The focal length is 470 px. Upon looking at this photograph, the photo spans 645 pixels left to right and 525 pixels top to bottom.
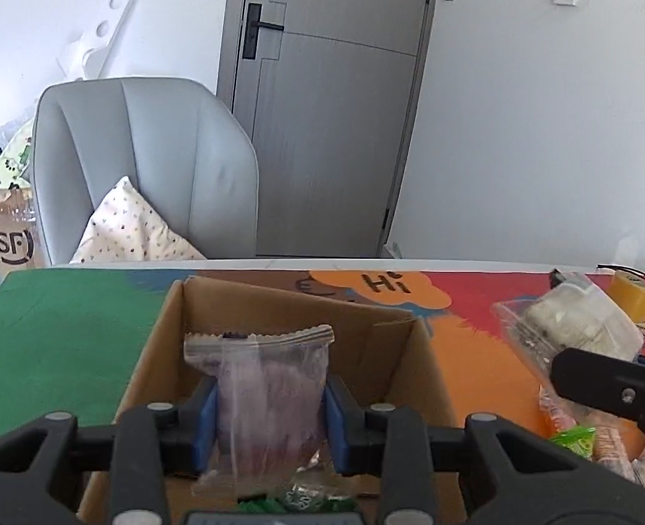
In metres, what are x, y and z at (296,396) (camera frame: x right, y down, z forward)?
(-0.007, 0.041, 0.137)

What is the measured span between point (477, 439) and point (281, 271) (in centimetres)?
45.6

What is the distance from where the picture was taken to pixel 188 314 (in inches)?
11.09

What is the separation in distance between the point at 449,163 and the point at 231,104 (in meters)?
0.92

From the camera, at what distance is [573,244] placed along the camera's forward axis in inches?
46.35

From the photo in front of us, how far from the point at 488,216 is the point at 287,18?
1102 millimetres

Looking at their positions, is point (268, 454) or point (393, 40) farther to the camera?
point (393, 40)

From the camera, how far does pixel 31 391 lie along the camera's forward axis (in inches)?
11.55

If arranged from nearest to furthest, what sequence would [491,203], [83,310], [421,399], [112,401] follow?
1. [421,399]
2. [112,401]
3. [83,310]
4. [491,203]

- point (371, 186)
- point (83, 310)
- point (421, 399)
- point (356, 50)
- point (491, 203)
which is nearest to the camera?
point (421, 399)

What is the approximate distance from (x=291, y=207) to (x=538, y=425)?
182.3 centimetres

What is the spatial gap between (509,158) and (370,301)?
1164 mm

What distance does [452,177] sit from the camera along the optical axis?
1.77 m

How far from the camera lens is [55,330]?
36.3cm

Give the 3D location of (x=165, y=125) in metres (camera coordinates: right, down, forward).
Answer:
(-0.308, -0.277, 0.863)

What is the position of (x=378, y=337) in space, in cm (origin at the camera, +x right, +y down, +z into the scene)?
(3.8, 4.9, 30.3)

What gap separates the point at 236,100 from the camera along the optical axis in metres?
1.81

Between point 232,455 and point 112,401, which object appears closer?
point 232,455

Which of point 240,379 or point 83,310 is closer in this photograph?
point 240,379

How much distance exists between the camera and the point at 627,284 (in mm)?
583

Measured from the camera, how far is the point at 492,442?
0.09 m

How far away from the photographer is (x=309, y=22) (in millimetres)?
1736

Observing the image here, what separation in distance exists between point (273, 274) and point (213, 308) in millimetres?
247
